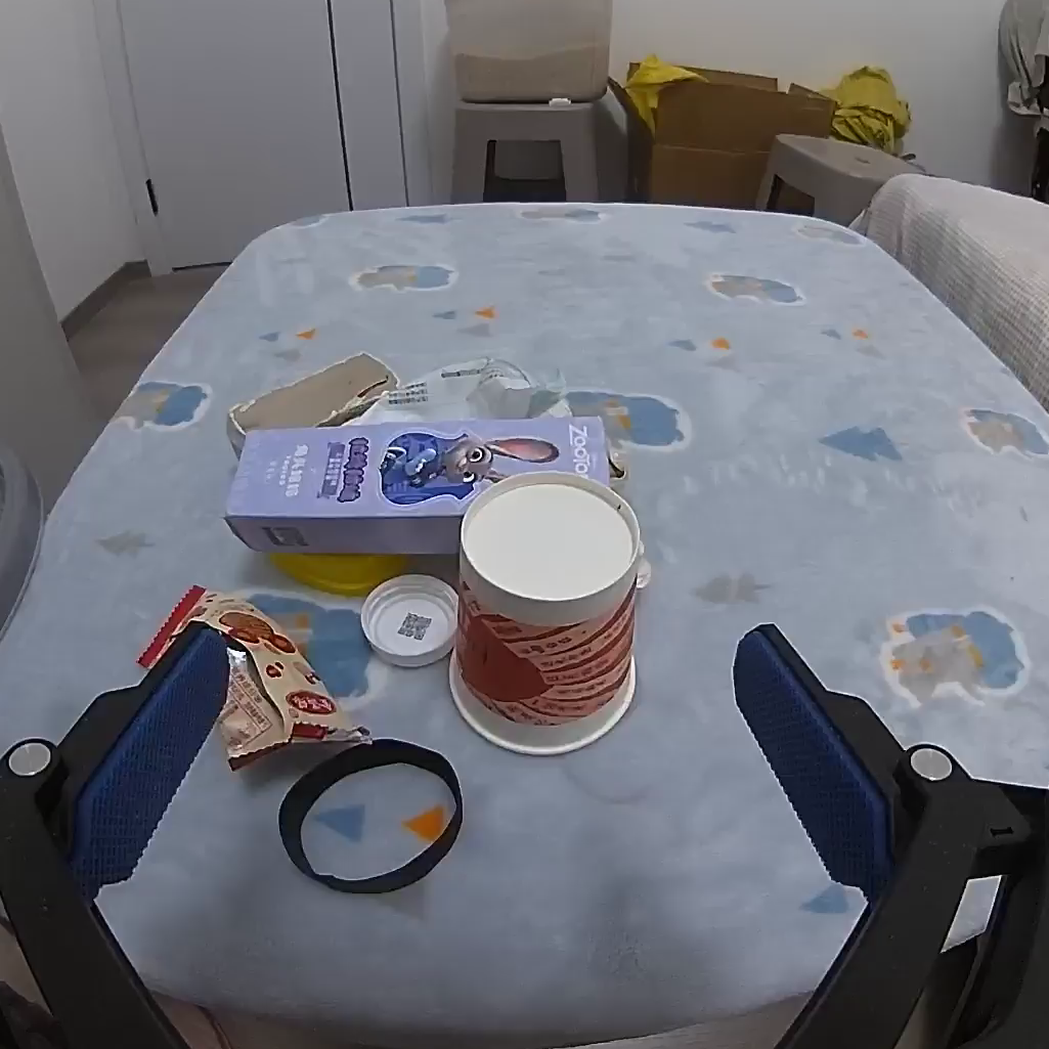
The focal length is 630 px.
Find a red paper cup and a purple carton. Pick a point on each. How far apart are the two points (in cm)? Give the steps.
Red paper cup: at (542, 673), depth ≈ 17.9 cm
Purple carton: at (394, 489), depth ≈ 23.0 cm
Offset in the image plane ≈ 7.3 cm
Depth offset = 23.0 - 17.9 = 5.1 cm
Straight-line distance = √(offset in the image plane² + depth offset²) = √(7.3² + 5.1²) = 8.9 cm
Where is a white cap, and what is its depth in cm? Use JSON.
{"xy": [411, 618], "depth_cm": 25.1}
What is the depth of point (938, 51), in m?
1.06
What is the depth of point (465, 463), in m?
0.23
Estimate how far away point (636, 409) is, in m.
0.36
